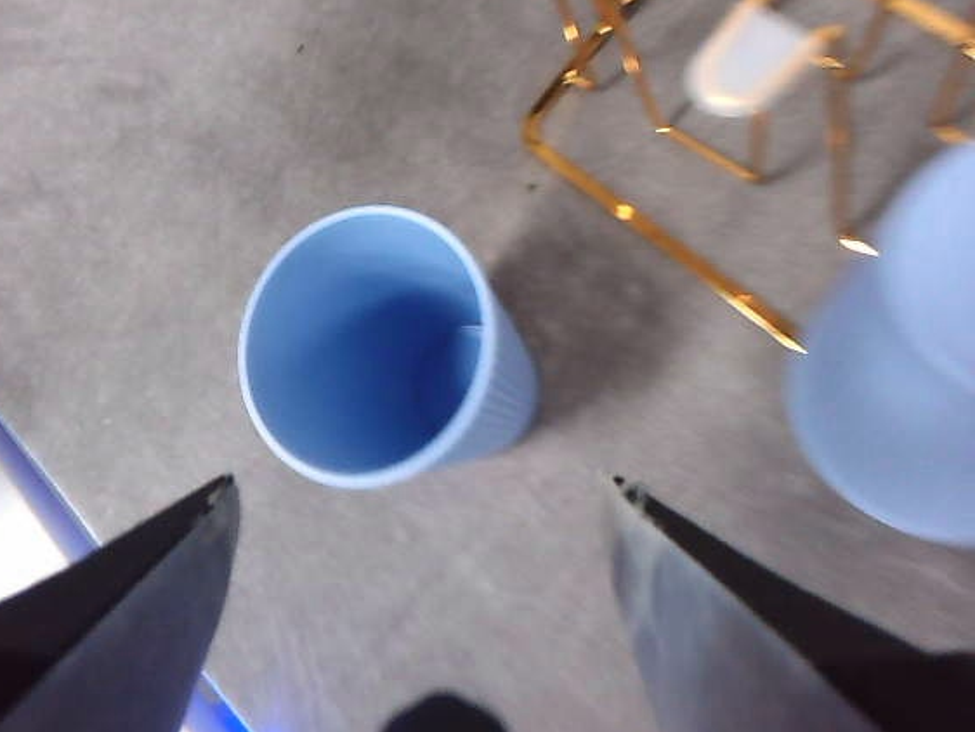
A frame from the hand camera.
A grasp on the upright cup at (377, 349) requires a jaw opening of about 8.1cm.
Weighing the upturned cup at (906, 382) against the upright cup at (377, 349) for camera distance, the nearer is the upturned cup.
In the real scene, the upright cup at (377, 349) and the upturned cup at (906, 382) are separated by 18.0cm, point to point.
